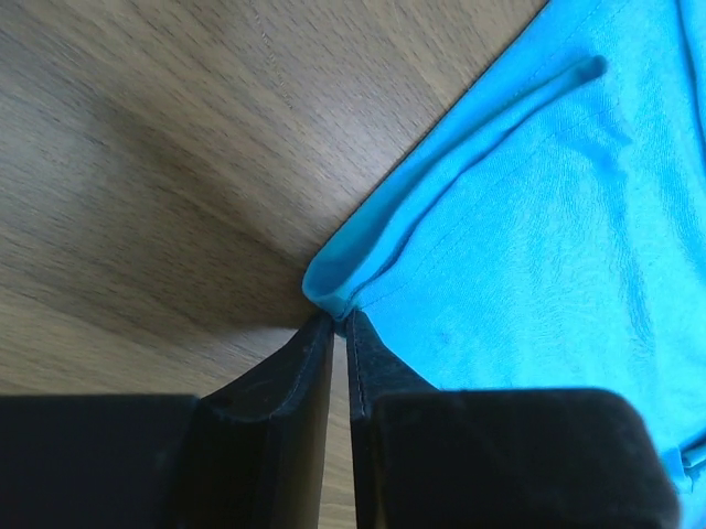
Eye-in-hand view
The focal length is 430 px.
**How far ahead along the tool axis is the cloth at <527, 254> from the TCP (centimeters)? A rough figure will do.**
3

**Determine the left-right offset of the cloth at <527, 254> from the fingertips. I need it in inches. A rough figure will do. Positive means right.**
3

